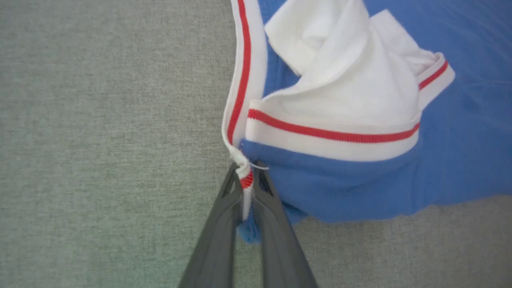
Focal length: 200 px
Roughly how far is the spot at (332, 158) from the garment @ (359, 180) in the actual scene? About 1.9 centimetres
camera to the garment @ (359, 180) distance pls About 9.4 centimetres
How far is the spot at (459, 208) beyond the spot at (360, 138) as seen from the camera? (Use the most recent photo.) About 3.3 centimetres
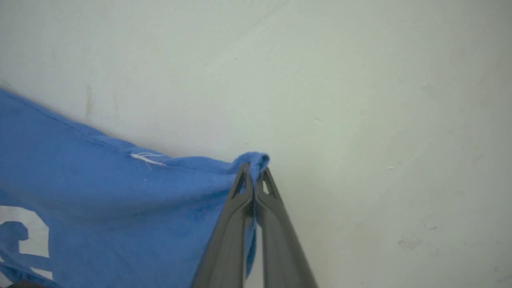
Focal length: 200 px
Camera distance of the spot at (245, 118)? About 14.5 centimetres
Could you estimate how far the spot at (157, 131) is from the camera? About 15.3 centimetres
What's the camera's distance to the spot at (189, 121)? About 15.0 centimetres
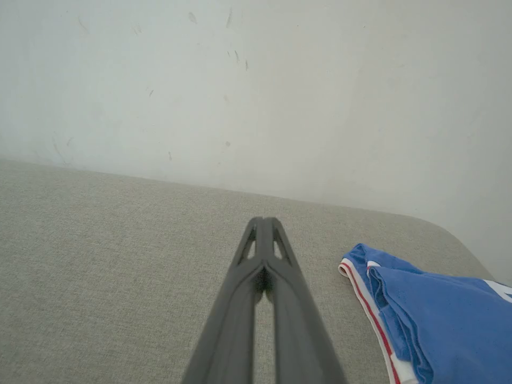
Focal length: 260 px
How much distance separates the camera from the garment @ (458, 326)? About 21.5 centimetres
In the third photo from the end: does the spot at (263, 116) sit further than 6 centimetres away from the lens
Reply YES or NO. YES
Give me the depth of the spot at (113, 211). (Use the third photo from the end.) About 9.6 centimetres
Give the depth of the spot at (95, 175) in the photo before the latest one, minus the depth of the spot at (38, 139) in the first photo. 5.0 centimetres
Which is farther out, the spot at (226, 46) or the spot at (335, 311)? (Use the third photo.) The spot at (226, 46)
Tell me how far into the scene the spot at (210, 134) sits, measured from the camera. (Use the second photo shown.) About 14.9 centimetres
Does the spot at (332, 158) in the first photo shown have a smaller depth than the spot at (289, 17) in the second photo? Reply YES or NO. YES
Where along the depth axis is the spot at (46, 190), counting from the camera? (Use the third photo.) About 38.3 centimetres
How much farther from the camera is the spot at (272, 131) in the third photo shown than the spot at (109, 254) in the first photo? 42.8 centimetres
